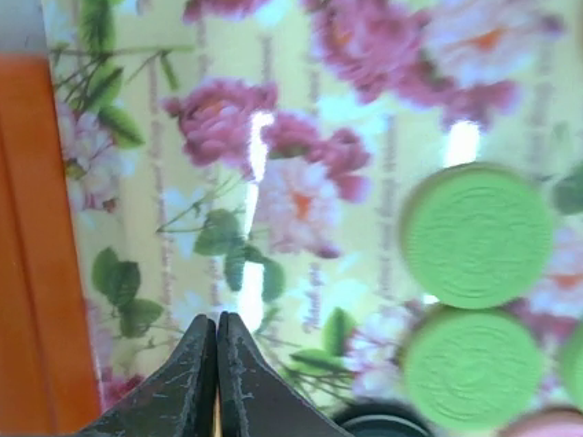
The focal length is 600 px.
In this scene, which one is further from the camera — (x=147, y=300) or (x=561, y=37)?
(x=147, y=300)

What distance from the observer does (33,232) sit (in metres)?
0.161

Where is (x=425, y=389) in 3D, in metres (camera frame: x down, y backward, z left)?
(0.059, -0.206, -0.045)

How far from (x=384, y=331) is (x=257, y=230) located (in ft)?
0.187

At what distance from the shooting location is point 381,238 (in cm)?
20.2

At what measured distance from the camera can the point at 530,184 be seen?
0.195 meters

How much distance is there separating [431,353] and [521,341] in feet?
0.096

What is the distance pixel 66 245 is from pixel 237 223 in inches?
2.22

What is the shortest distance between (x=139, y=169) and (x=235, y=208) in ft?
0.114

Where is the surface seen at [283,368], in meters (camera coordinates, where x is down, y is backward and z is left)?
(0.055, -0.216, 0.003)

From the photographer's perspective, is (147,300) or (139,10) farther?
(147,300)

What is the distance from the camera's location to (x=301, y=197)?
0.199 meters

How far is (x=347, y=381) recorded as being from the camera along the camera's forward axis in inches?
8.50

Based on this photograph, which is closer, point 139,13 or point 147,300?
point 139,13

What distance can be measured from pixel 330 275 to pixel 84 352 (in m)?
0.089

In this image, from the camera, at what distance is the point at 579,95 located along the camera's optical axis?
18.9cm

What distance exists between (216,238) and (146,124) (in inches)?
1.76

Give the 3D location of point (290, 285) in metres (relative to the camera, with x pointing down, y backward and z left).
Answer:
(0.023, -0.207, 0.001)

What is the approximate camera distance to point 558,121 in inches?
7.54

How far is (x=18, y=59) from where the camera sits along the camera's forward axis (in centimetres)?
17.4

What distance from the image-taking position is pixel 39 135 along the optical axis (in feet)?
0.560
